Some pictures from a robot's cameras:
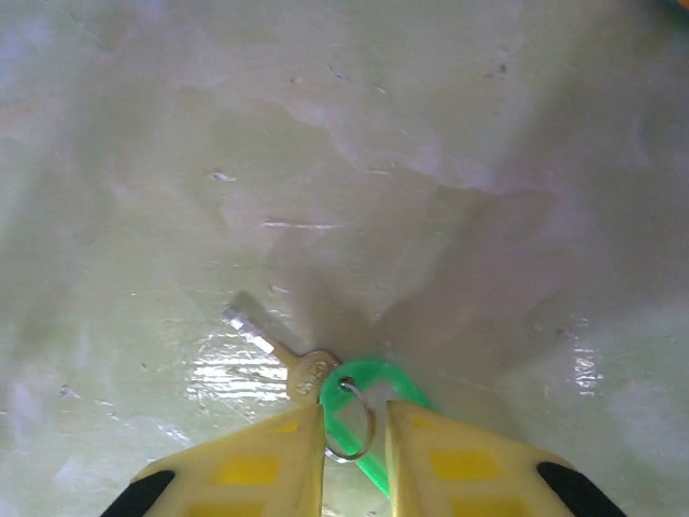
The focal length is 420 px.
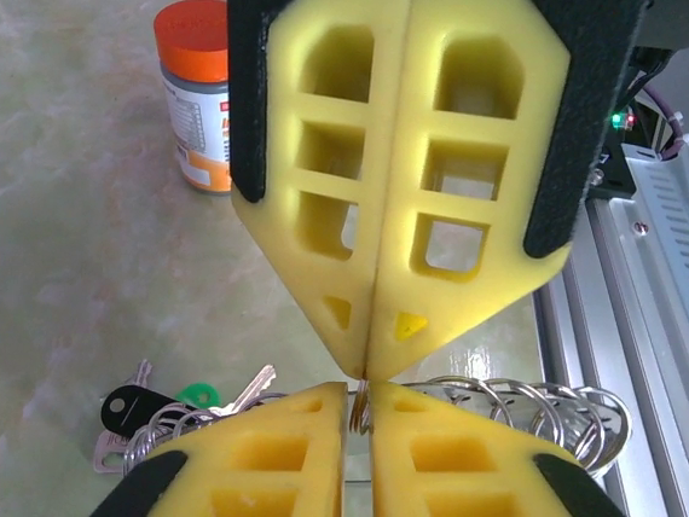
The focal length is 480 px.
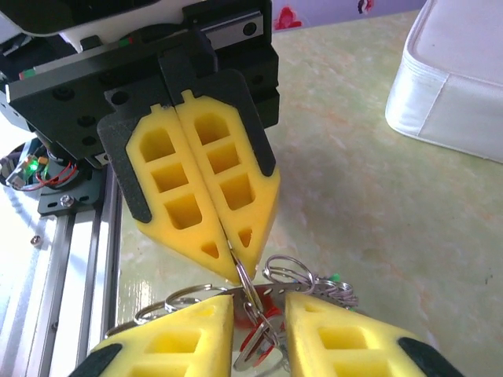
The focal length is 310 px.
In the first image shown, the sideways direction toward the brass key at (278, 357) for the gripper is left.
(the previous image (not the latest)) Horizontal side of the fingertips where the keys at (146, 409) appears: left
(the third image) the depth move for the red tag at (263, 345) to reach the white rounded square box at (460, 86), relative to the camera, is farther
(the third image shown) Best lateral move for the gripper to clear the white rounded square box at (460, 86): left.
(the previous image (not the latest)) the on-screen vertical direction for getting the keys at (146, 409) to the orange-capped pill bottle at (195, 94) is up
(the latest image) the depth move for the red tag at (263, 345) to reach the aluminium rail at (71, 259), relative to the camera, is farther
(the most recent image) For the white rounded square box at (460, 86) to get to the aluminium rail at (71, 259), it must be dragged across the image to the left.
